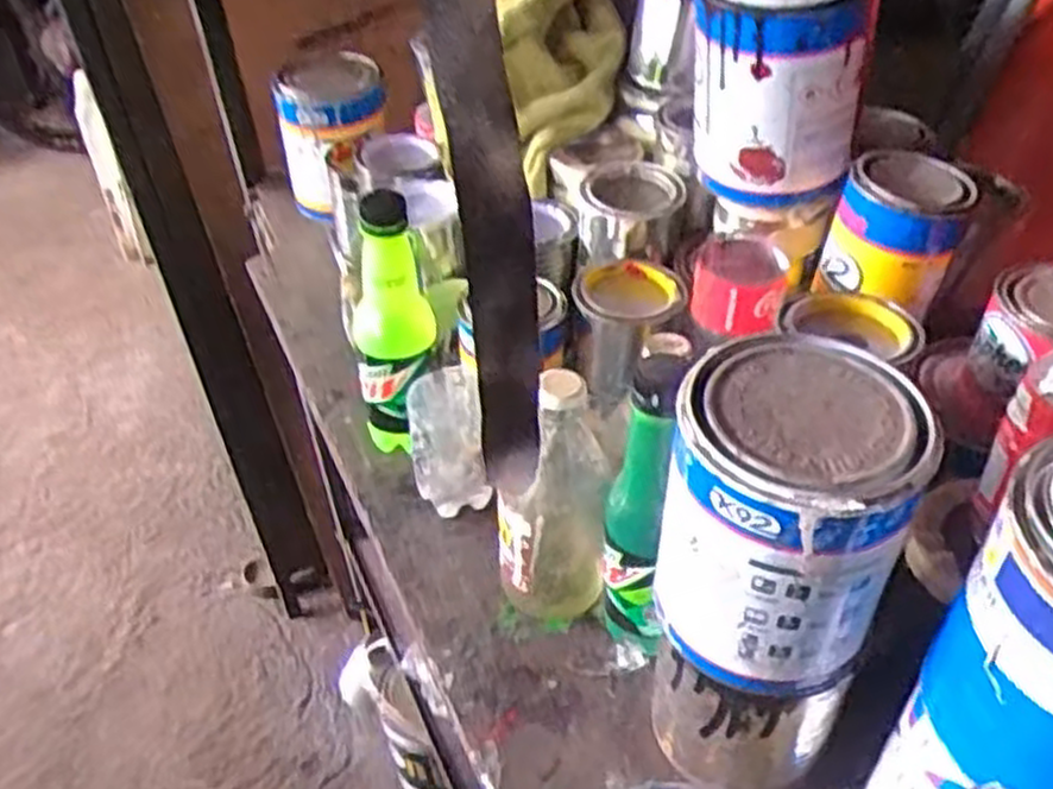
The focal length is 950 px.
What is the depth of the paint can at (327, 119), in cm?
92.0
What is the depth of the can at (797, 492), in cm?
42.4
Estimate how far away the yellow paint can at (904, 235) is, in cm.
55.7
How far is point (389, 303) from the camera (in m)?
0.630
